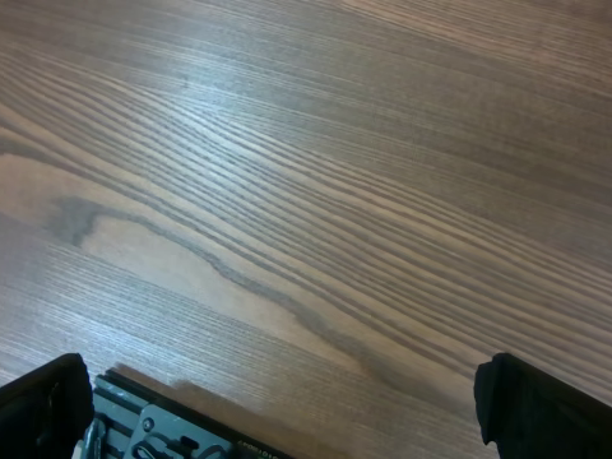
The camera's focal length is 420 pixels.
Judging by eye, pixel 133,282 is 35.0 cm from the camera.
Measured from the camera, the closer of pixel 66,399 and pixel 226,129 is pixel 66,399.
Relative to the camera, pixel 339,161 sits at a depth of 33.7 cm.
From where the picture was taken, pixel 327,88 is about 34.2 cm away.
Relative to the camera, pixel 509,66 sits at a depth of 32.8 cm.
Pixel 379,103 appears at a camera distance of 33.7 cm.
